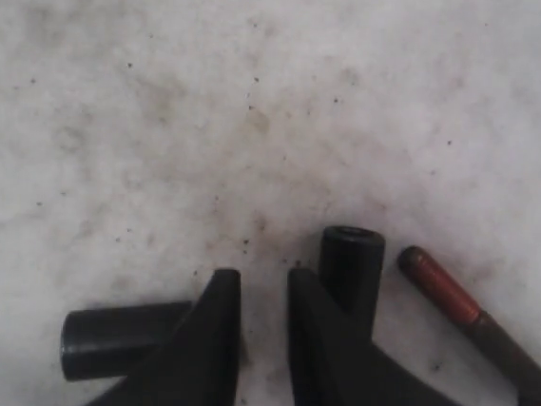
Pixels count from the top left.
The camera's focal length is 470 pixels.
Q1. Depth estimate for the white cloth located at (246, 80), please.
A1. Approximately 0.130 m.

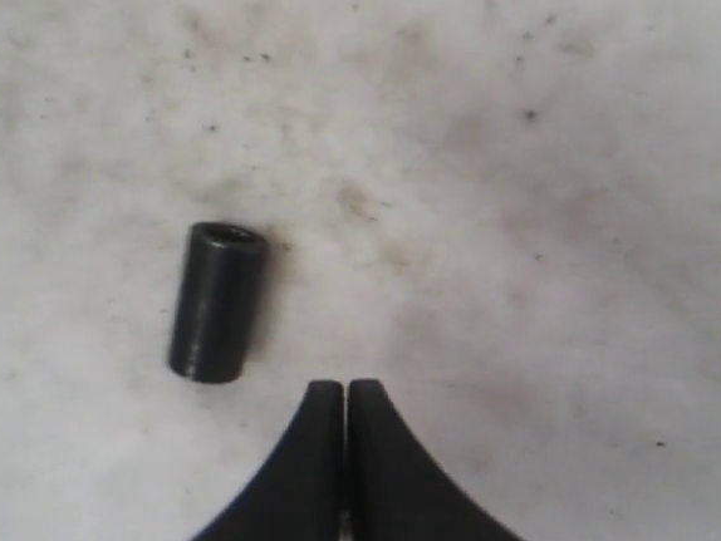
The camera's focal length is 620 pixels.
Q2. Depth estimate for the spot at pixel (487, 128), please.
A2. Approximately 0.136 m.

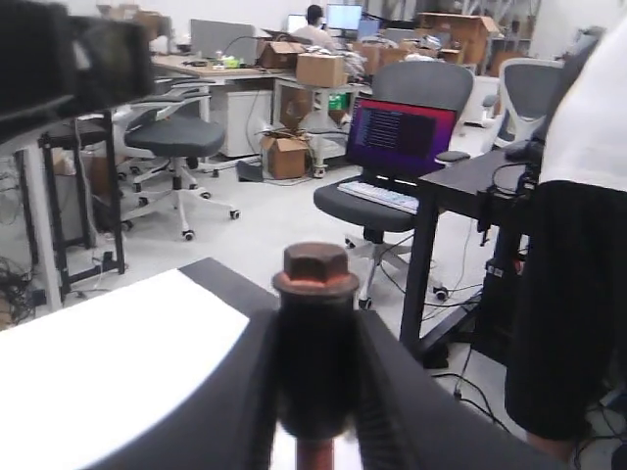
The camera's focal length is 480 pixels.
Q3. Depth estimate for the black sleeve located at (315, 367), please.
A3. Approximately 0.104 m.

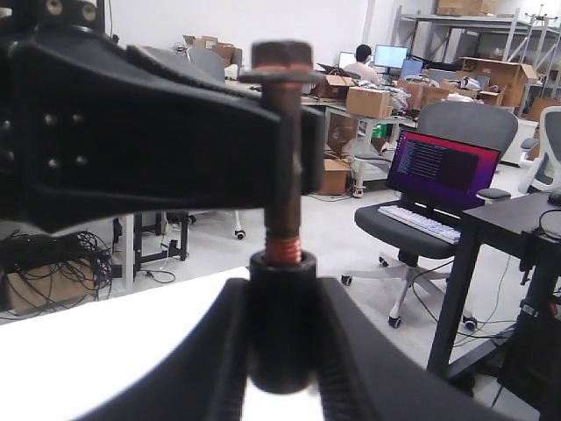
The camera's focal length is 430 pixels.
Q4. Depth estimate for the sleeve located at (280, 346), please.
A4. Approximately 0.104 m.

